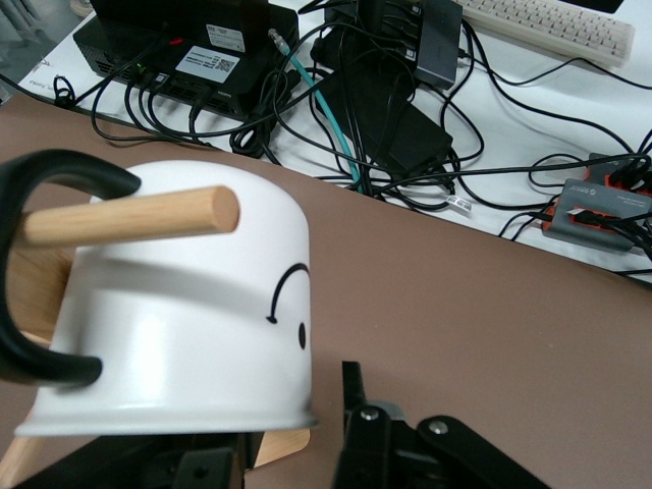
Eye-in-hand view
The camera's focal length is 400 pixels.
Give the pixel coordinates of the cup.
column 183, row 316
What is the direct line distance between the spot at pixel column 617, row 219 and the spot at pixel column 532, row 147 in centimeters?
16.4
